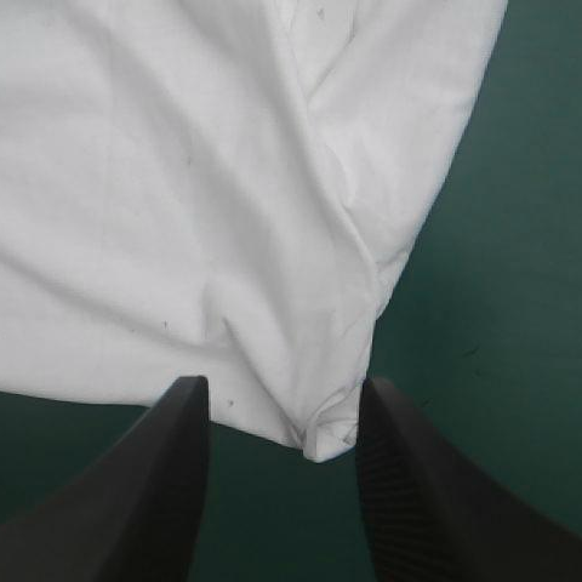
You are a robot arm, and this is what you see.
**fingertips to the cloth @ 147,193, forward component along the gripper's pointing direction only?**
Approx. 0.180 metres

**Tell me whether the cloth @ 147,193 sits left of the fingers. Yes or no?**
Yes

